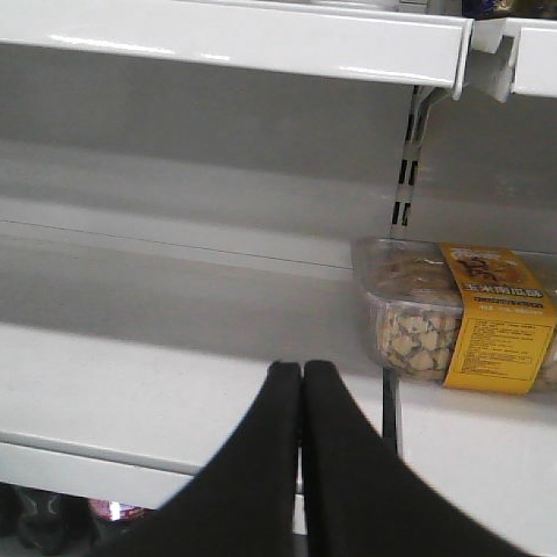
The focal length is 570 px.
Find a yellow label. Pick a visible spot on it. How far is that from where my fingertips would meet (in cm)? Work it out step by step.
Where the fingertips would meet: at (301, 401), depth ≈ 12.0 cm
Yellow label: at (508, 319), depth ≈ 45.5 cm
Ahead = object depth - fingertip depth = 45.5 - 12.0 = 33.5 cm
Right of the fingertips ≈ 16.5 cm
Down from the fingertips ≈ 1.8 cm
Distance = sqrt(ahead^2 + right^2 + down^2) = sqrt(33.5^2 + 16.5^2 + 1.8^2) = 37.4 cm
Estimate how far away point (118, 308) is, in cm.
59.8
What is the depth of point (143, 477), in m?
0.40
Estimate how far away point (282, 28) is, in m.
0.28
